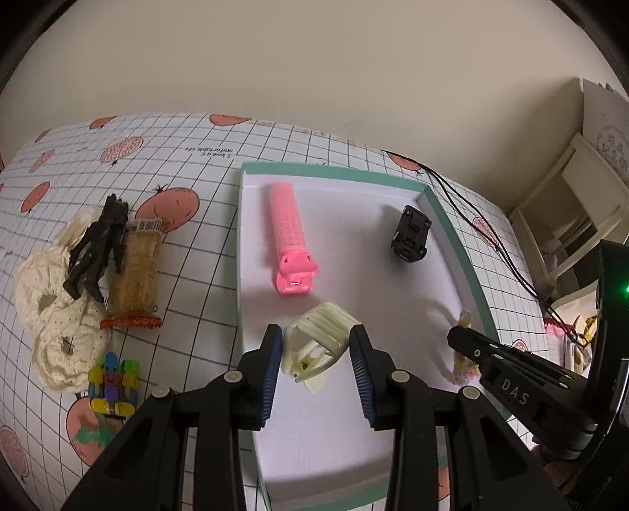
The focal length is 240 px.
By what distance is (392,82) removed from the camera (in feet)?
0.953

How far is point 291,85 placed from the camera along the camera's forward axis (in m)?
0.312

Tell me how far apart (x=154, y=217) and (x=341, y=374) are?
221mm

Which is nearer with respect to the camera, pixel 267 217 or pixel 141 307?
pixel 141 307

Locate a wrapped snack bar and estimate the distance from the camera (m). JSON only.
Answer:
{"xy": [136, 275], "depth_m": 0.142}

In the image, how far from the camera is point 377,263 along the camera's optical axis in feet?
0.741

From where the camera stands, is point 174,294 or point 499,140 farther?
point 499,140

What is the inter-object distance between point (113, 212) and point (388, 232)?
0.893 ft

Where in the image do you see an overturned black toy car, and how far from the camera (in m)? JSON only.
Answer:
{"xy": [411, 235], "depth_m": 0.223}

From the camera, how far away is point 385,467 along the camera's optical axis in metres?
0.133

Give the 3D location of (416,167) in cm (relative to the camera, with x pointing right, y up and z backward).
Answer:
(17.5, 17.4, -35.4)

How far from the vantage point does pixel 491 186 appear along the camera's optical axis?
0.410m

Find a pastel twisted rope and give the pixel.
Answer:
[460,364]

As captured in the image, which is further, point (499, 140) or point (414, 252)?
point (499, 140)

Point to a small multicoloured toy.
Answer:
(112,385)

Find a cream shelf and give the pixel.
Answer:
[570, 197]

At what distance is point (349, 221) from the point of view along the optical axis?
0.245m

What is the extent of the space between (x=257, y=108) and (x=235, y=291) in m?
0.343

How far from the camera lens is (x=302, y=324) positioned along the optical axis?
0.132m

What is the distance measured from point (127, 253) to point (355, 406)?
0.685 feet

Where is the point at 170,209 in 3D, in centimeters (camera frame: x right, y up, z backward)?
(-14.3, 6.1, -20.6)

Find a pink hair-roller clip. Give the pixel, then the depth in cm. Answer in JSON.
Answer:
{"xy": [289, 236], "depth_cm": 18.5}

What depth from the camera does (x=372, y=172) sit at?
258 mm
